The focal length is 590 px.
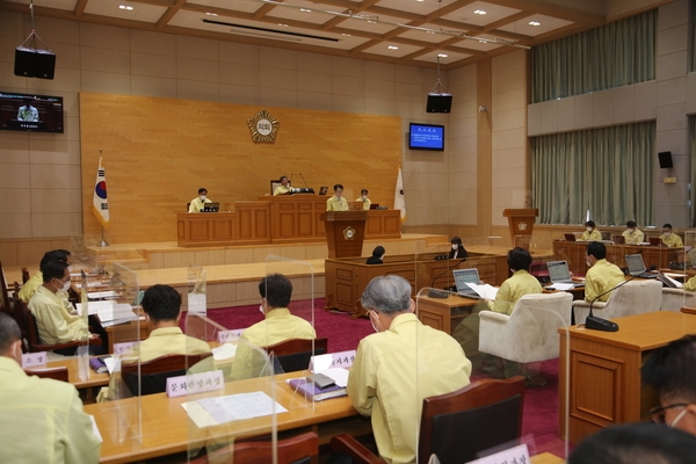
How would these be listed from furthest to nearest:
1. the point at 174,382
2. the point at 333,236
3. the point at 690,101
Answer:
1. the point at 690,101
2. the point at 333,236
3. the point at 174,382

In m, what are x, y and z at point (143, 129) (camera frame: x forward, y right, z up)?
(11.68, -4.08, 2.05)

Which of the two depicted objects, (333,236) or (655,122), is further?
(655,122)

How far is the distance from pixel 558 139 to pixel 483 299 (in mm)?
9535

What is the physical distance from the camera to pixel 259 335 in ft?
11.0

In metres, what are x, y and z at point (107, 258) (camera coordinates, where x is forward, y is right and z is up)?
(10.05, -4.13, -0.45)

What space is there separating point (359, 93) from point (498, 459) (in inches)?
519

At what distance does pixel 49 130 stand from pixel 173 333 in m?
9.49

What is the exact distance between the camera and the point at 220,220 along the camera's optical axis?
422 inches

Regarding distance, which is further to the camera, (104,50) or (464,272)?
(104,50)

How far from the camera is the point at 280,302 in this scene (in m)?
3.42

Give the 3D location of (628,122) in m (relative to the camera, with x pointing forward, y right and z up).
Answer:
(11.39, 5.45, 2.13)

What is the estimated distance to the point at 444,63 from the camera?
14906 mm

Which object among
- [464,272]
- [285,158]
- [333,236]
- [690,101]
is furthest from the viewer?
[285,158]

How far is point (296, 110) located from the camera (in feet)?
43.5

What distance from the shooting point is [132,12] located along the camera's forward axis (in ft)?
34.9

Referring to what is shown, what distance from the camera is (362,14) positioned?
10.9 m

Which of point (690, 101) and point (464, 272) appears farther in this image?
point (690, 101)

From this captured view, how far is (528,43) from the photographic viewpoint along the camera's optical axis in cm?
1306

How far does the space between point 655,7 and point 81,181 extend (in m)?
11.2

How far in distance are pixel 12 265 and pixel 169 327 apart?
30.8 feet

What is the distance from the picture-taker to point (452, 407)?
2062mm

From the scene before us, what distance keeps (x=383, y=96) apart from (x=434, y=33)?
3.26m
